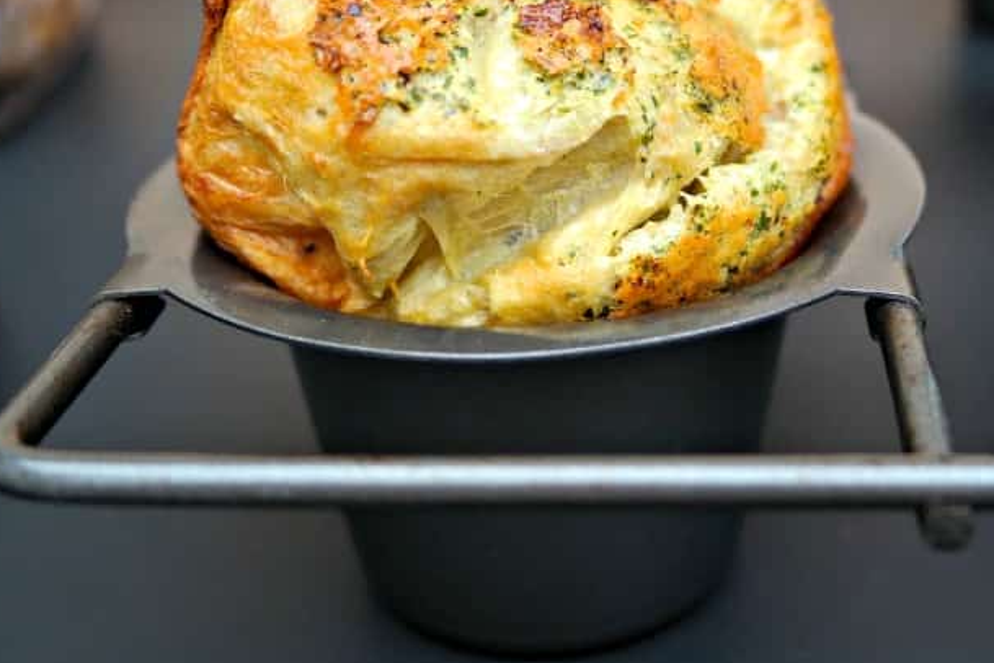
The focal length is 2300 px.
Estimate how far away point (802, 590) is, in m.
0.347
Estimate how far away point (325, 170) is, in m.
0.305
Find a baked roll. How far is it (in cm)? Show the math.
Location: (503, 85)
Opposite edges: (203, 56), (844, 126)
Size in pixels = sqrt((844 - 203)**2 + (126 - 56)**2) = 645 px
Physical size ~ 8.8 cm
Distance = focal length * physical size / size in pixels = 2300 * 8.8 / 645 = 31.4 cm
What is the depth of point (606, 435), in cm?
30.7
